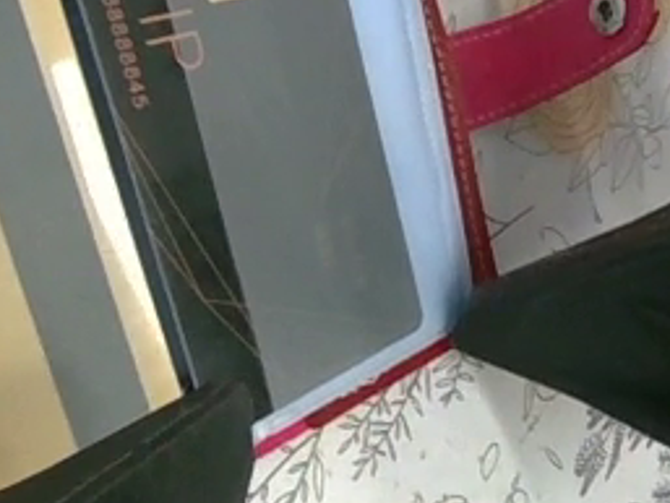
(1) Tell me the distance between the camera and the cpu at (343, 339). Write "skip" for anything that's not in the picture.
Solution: skip
